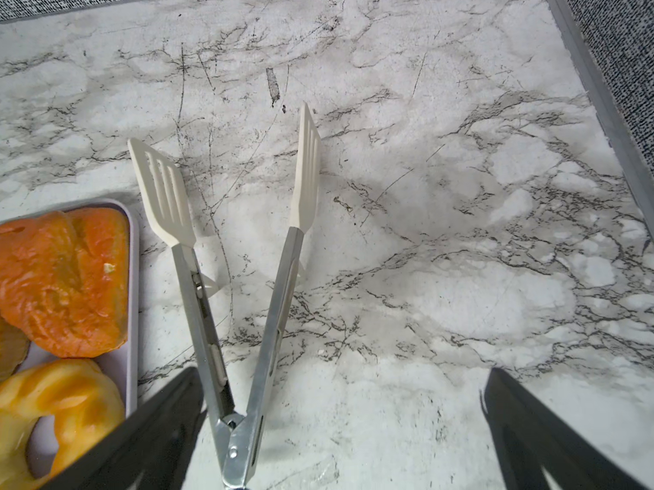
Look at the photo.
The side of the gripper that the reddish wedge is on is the left.
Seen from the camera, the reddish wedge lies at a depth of eight inches.
